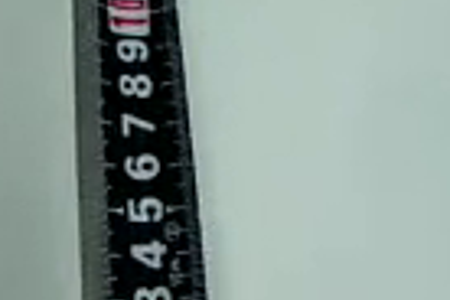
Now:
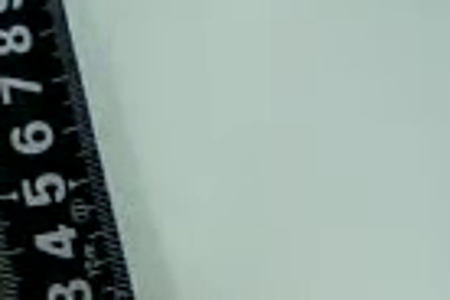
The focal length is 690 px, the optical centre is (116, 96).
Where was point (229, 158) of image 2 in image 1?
[274, 136]
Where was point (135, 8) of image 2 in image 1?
[216, 9]
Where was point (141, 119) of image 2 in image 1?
[208, 93]
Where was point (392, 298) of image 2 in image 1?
[391, 275]
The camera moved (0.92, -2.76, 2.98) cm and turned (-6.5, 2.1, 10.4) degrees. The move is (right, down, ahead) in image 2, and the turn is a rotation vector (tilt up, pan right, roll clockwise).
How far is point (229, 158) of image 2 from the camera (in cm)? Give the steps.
Match in image 1: (274, 136)
Lens distortion: small
With the camera's turn undone = (274, 136) rotated by (6.5, -2.1, -10.4) degrees = (246, 31)
Parallax in y = 31 - 158 = -127 px
Pixels from centre = 31 - 96 = -65 px
Depth = (focal length · move down - pixels from centre · move ahead) / parallax = (690 · (-2.76) - (-65) · 2.98) / (-127) = (-1904.4 - (-193.7)) / (-127) = -1710.7 / (-127) = 13.5 cm
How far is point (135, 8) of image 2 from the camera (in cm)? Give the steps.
Match in image 1: (216, 9)
Lens distortion: small
With the camera's turn undone = (216, 9) rotated by (6.5, -2.1, -10.4) degrees = (168, -86)
Parallax in y = -86 - 8 = -94 px
Pixels from centre = -86 - 96 = -182 px
Depth = (focal length · move down - pixels from centre · move ahead) / parallax = (690 · (-2.76) - (-182) · 2.98) / (-94) = (-1904.4 - (-542.36)) / (-94) = -1362.04 / (-94) = 14.5 cm
